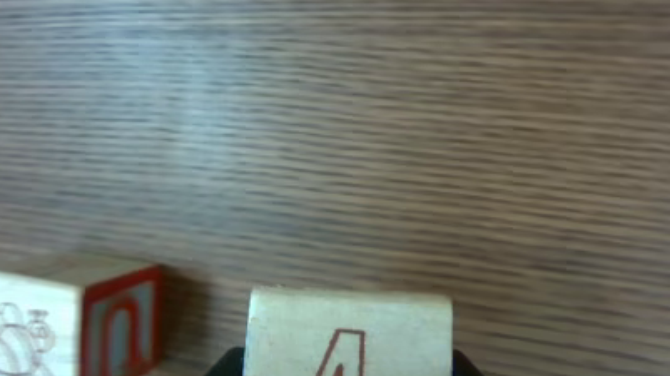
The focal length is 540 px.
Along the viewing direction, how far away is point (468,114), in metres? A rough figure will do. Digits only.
0.12
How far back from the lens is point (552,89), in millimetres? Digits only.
116
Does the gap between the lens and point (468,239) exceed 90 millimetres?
yes
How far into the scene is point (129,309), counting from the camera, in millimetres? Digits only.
134
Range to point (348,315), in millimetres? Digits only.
88
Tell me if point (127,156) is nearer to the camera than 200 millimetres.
yes
